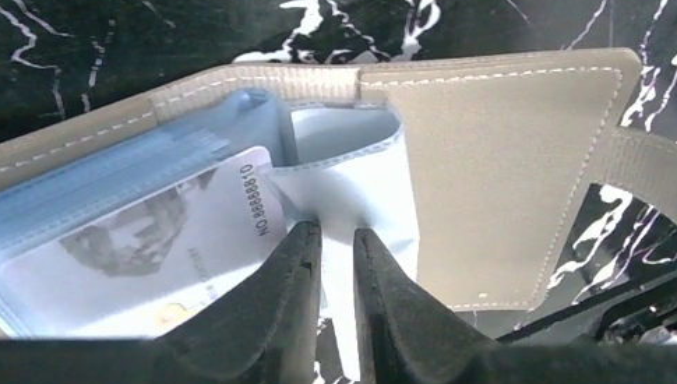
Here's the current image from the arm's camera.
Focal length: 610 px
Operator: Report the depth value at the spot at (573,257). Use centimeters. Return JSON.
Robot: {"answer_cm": 28.4}
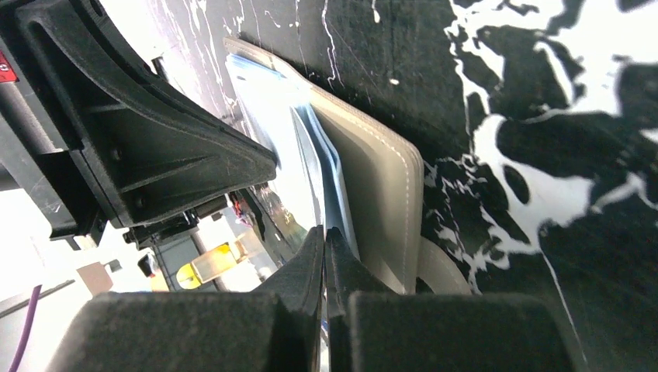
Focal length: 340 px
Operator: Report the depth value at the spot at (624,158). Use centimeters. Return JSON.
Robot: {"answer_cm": 5.6}
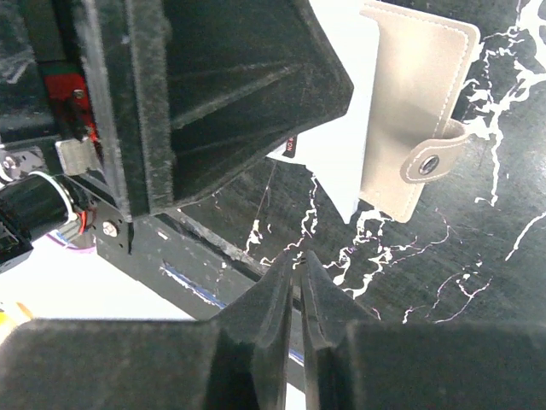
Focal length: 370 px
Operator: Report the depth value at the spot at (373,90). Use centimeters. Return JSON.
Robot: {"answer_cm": 19.3}
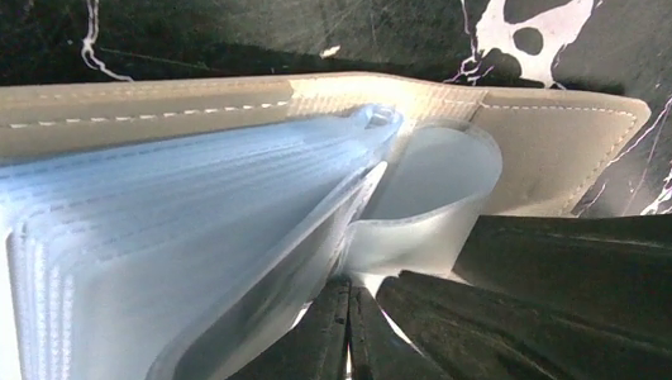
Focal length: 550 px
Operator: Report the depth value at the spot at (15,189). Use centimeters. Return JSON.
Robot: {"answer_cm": 7.8}
